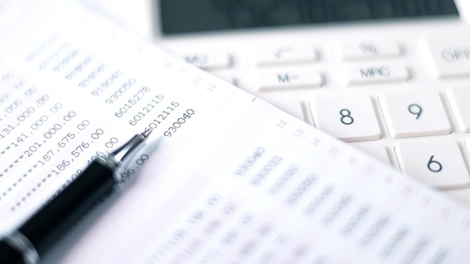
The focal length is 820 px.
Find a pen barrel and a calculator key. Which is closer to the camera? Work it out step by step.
Pen barrel: at (68, 207), depth ≈ 19.2 cm
Calculator key: at (414, 113), depth ≈ 21.8 cm
Comparison: 19.2 < 21.8
Answer: pen barrel
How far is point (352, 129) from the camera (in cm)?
21.4
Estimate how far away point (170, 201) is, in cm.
19.7
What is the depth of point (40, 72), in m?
0.226
